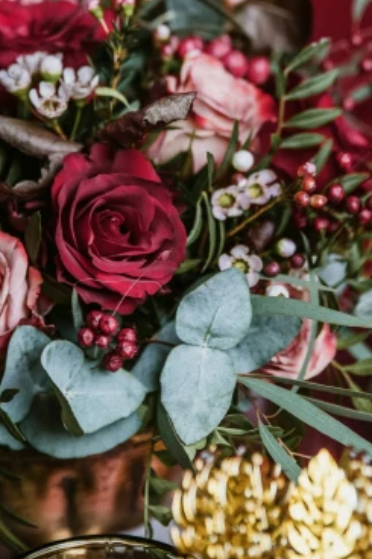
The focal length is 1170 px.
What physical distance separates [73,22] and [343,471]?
1.04 feet

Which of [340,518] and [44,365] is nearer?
[340,518]

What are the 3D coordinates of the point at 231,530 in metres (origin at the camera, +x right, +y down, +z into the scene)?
(0.01, 0.07, 0.32)

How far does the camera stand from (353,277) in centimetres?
63

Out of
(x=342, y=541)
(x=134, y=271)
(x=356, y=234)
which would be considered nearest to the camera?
(x=342, y=541)

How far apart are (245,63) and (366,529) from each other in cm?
34

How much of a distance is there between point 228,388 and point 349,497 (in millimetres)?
201

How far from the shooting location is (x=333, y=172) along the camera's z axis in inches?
23.8

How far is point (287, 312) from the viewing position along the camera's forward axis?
52cm

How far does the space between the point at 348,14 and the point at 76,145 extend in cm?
73

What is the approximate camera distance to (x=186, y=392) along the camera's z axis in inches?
20.0

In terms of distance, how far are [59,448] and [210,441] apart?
7 centimetres

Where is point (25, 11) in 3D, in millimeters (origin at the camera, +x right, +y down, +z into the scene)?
(-79, -131, 564)

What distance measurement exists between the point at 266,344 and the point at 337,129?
0.15m

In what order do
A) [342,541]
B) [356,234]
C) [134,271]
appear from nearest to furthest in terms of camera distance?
[342,541], [134,271], [356,234]

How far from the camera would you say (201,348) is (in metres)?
0.51

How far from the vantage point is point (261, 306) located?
0.53 m

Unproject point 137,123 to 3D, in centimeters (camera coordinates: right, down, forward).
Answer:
(-2, -7, 50)

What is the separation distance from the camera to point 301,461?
1.91ft

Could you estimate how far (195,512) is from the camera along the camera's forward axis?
32 centimetres

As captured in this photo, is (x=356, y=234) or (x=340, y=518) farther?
(x=356, y=234)

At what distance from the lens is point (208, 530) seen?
0.32 meters

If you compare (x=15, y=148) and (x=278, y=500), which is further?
(x=15, y=148)
